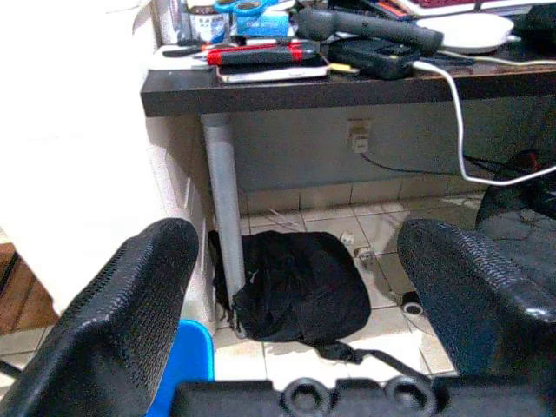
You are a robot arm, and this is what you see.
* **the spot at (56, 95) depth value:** 435 mm
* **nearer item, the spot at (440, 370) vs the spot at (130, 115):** the spot at (130, 115)
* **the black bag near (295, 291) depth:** 839 mm
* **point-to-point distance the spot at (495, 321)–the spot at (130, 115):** 484 mm
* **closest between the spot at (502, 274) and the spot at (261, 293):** the spot at (502, 274)
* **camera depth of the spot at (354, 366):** 829 mm
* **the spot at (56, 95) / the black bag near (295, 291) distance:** 617 mm
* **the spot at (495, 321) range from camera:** 65 mm
